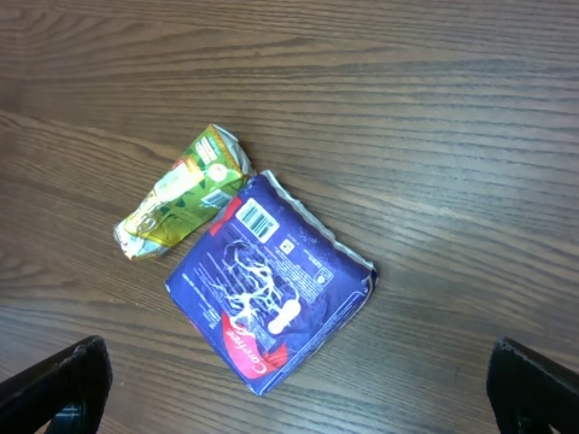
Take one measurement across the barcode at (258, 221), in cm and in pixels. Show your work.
True size ≈ 3.0 cm
Opposite edges: (243, 206), (272, 234)
Size in the image = √((272 − 243)² + (234 − 206)²) = 40 px
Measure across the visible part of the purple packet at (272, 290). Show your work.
True size ≈ 11.9 cm
Opposite edges: (208, 230), (324, 339)
Size in the image = √((324 − 208)² + (339 − 230)²) = 159 px
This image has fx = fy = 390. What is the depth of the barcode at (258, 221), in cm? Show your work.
Depth = focal length × true size ÷ size in the image = 390 × 3.0 ÷ 40 = 29.2 cm
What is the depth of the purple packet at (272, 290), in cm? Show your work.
Depth = focal length × true size ÷ size in the image = 390 × 11.9 ÷ 159 = 29.2 cm
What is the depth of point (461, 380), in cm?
29.6
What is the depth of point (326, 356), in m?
0.331
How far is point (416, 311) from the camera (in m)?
0.309
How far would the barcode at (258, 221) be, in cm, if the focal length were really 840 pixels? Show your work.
Depth = focal length × true size ÷ size in the image = 840 × 3.0 ÷ 40 = 63.0 cm
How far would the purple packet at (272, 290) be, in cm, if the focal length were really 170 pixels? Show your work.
Depth = focal length × true size ÷ size in the image = 170 × 11.9 ÷ 159 = 12.7 cm
